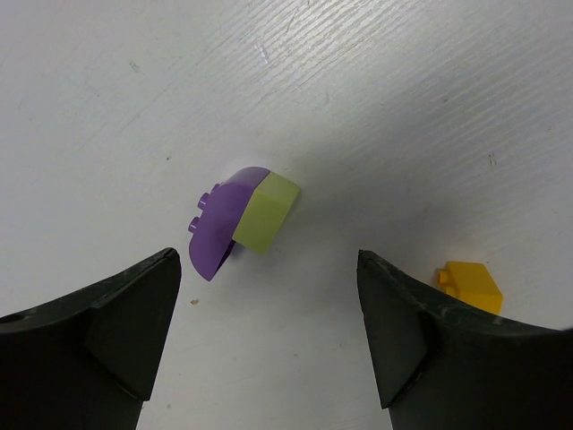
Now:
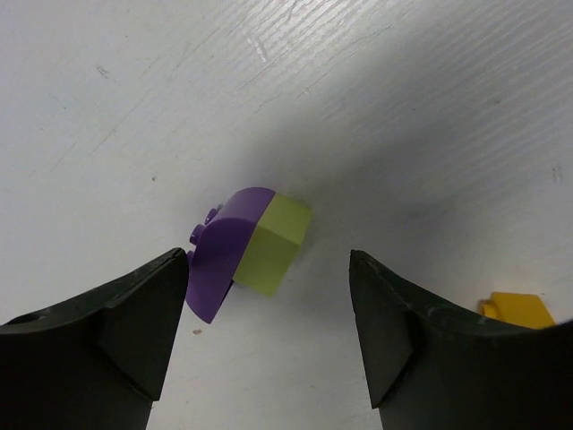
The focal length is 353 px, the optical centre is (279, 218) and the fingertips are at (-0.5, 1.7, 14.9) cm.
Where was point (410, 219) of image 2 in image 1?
[379, 195]
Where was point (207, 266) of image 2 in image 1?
[210, 229]
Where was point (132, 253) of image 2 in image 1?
[142, 226]
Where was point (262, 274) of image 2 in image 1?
[256, 235]
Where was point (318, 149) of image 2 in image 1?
[306, 135]
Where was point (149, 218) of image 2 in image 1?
[161, 193]
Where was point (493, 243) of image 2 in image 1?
[446, 217]
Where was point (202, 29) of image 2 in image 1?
[219, 36]
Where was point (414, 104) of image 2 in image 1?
[382, 101]
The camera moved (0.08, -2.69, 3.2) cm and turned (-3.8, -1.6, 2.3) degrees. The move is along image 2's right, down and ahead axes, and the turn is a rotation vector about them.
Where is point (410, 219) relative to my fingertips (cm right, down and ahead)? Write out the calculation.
In image 1: (379, 195)
Lens distortion: small
Without the rotation = (379, 195) rotated by (3.8, 1.6, -2.3) degrees = (389, 167)
Parallax in y = 167 − 219 = -52 px
Pixels from centre = 167 − 218 = -51 px
Depth = (focal length × move down − pixels from centre × move ahead) ÷ parallax = (353 × (-2.69) − (-51) × 3.2) ÷ (-52) = (-949.57 − (-163.2)) ÷ (-52) = -786.37 ÷ (-52) = 15.1 cm
Right of the camera = (x − centre x) × depth ÷ focal length = (410 − 279) × 15.1 ÷ 353 = 5.6 cm
Down from the camera = (y − centre y) × depth ÷ focal length = (219 − 218) × 15.1 ÷ 353 = 0.0 cm
From the fingertips = (right, down, depth) − fingertips = (5.6, 0.0, 15.1) − (-0.5, 1.7, 14.9) = (6.1, -1.7, 0.2) cm
Between the fingers? no
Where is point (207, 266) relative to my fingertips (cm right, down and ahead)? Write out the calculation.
In image 1: (210, 229)
Lens distortion: small
Without the rotation = (210, 229) rotated by (3.8, 1.6, -2.3) degrees = (220, 208)
Parallax in y = 208 − 266 = -58 px
Pixels from centre = 208 − 218 = -10 px
Depth = (focal length × move down − pixels from centre × move ahead) ÷ parallax = (353 × (-2.69) − (-10) × 3.2) ÷ (-58) = (-949.57 − (-32)) ÷ (-58) = -917.57 ÷ (-58) = 15.8 cm
Right of the camera = (x − centre x) × depth ÷ focal length = (207 − 279) × 15.8 ÷ 353 = -3.2 cm
Down from the camera = (y − centre y) × depth ÷ focal length = (266 − 218) × 15.8 ÷ 353 = 2.1 cm
From the fingertips = (right, down, depth) − fingertips = (-3.2, 2.1, 15.8) − (-0.5, 1.7, 14.9) = (-2.7, 0.4, 0.9) cm
Between the fingers? maybe
